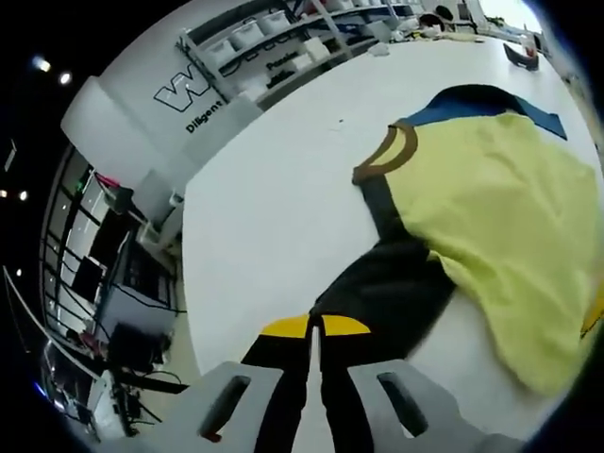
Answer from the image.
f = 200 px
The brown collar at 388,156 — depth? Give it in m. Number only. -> 0.258
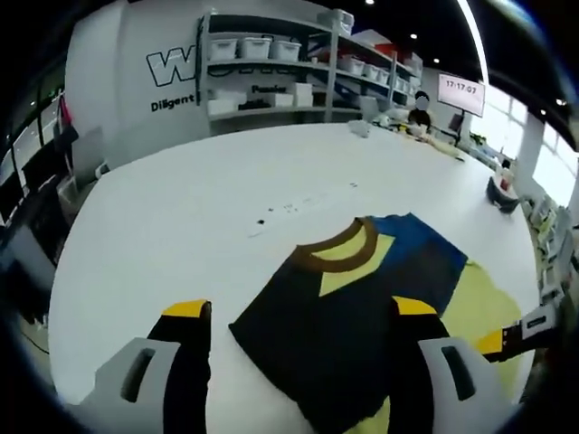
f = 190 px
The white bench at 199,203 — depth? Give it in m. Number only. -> 0.329
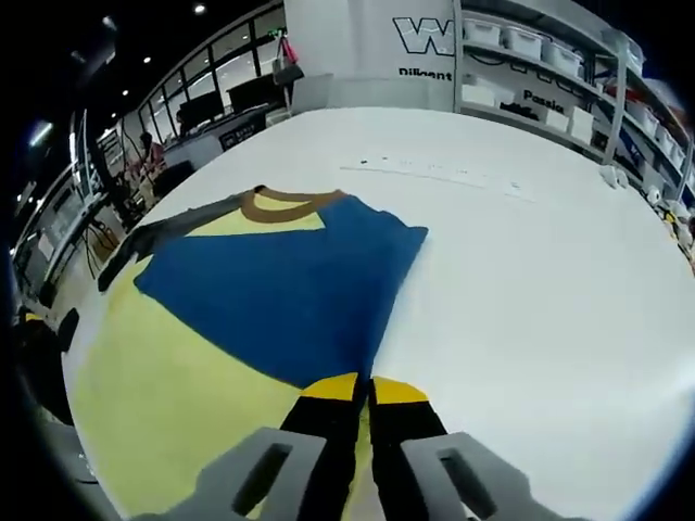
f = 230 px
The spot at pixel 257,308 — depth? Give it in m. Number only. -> 0.156
